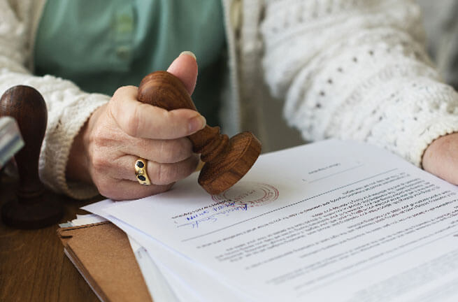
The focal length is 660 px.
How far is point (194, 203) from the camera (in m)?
0.46
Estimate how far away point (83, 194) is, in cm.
53.3
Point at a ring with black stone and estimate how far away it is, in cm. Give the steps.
Position in the image: (141, 172)
Endpoints: (138, 158), (145, 184)
Span in pixels = √((145 - 138)² + (184 - 158)²) = 27 px
Actual span ≈ 1.9 cm
Distance from the camera = focal length · actual span / span in pixels = 660 · 1.9 / 27 = 46.4 cm
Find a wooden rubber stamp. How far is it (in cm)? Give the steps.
Position in the image: (207, 138)
Endpoints: (148, 75), (242, 176)
Span in pixels = √((242 - 148)² + (176 - 75)²) = 138 px
Actual span ≈ 9.3 cm
Distance from the camera = focal length · actual span / span in pixels = 660 · 9.3 / 138 = 44.5 cm
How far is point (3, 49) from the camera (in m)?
0.62
